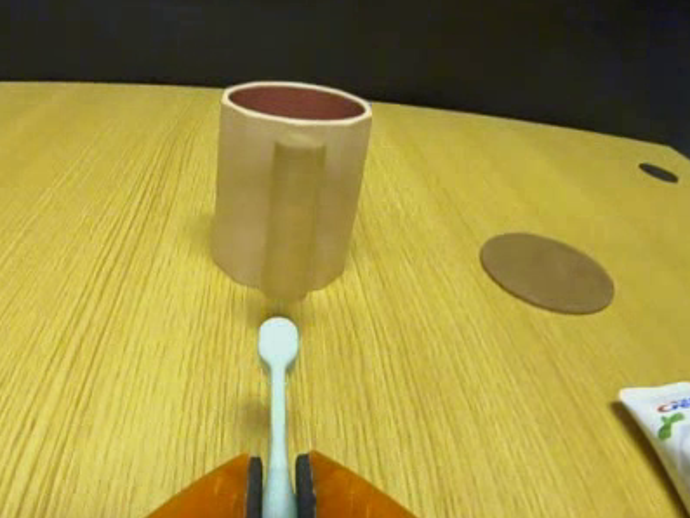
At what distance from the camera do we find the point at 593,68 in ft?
2.04

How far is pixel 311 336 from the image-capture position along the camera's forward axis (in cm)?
24.9

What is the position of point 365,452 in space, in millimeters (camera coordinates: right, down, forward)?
(9, 82, 196)

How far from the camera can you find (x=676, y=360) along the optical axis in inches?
10.57

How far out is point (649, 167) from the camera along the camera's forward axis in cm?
58.4

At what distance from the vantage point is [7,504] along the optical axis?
14.3cm

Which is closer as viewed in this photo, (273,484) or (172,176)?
(273,484)

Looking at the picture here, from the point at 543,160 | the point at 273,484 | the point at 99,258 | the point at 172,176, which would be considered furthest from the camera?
the point at 543,160

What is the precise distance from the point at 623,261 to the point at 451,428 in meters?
0.23

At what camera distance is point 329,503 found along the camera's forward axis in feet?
0.40

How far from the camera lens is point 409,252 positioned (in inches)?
12.90

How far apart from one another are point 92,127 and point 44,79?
0.21 meters

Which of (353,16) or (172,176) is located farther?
(353,16)

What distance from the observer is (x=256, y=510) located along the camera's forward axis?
11.6 centimetres

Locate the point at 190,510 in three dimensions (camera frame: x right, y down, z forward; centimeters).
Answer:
(-3.4, 6.7, 11.3)

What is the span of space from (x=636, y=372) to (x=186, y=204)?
0.29 meters

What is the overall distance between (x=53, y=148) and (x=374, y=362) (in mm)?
325

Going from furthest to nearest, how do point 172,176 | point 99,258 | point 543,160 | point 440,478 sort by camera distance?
1. point 543,160
2. point 172,176
3. point 99,258
4. point 440,478

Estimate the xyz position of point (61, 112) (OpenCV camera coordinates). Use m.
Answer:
(-0.268, -0.160, 0.464)

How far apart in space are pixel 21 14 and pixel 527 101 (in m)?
0.62

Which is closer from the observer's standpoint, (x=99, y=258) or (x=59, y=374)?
(x=59, y=374)

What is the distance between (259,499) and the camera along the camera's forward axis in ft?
0.40

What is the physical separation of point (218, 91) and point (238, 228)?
0.39 m
